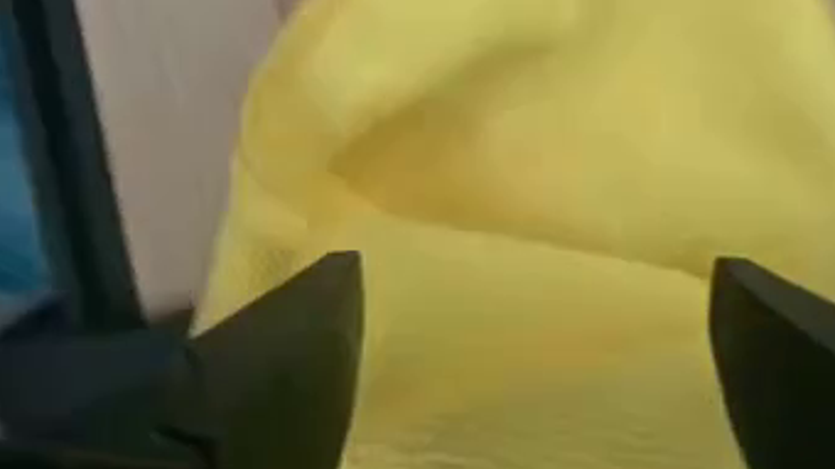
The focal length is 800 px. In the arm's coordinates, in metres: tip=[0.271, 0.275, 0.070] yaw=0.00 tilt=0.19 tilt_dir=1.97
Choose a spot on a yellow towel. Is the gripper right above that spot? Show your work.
Yellow towel: at (566, 116)
Going straight down, the gripper lands at: (542, 182)
Gap right in the image ≈ 0.005 m
Gap up in the image ≈ 0.013 m
Image right, in the arm's axes = (cos(yaw), sin(yaw)) = (cos(0.00), sin(0.00)) = (1.000, 0.000)
Image up, in the arm's axes = (-sin(yaw), cos(yaw)) = (0.000, 1.000)
Move = gap right × image right + gap up × image up = 0.005 × (1.000, 0.000) + 0.013 × (0.000, 1.000) = (0.005, 0.013) m
Target = tip + move = (0.271, 0.275) + (0.005, 0.013) = (0.276, 0.288) m
Distance to move = √(0.005² + 0.013²) = 0.014 m
Lined up (within 0.02 m)? 0.014 < 0.02, so yes
